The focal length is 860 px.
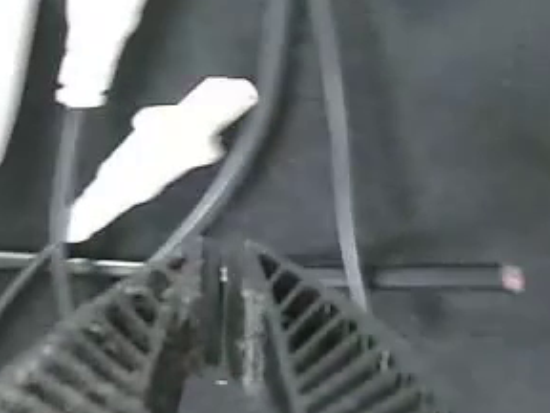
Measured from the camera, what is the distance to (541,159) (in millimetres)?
192

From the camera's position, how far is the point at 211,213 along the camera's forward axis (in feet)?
0.641

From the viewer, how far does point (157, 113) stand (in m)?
0.184

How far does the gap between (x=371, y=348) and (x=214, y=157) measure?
0.302 ft

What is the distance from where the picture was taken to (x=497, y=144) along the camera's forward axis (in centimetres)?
19.2

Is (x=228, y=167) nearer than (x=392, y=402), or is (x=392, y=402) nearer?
(x=392, y=402)

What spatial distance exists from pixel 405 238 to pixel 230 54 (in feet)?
0.188

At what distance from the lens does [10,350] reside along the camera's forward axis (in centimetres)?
20.8

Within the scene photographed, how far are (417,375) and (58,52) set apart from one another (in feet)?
0.407

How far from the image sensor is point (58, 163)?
0.198 meters

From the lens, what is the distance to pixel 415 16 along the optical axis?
0.187 metres

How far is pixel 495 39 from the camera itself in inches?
7.38

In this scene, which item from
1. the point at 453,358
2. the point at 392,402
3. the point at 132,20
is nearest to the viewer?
the point at 392,402

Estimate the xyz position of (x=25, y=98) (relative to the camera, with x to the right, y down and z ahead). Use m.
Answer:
(-0.056, -0.024, 0.195)

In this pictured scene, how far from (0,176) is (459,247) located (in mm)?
106

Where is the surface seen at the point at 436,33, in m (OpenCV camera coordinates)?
(0.035, -0.038, 0.188)

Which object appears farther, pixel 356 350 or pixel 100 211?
pixel 100 211

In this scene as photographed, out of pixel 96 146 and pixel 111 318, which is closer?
pixel 111 318

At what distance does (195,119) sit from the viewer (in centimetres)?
18.2

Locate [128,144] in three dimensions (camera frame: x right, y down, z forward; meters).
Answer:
(-0.031, -0.013, 0.186)

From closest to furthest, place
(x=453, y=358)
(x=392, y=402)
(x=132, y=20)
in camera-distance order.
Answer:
(x=392, y=402) < (x=132, y=20) < (x=453, y=358)

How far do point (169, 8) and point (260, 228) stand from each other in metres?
0.054

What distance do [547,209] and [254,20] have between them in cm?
7.8
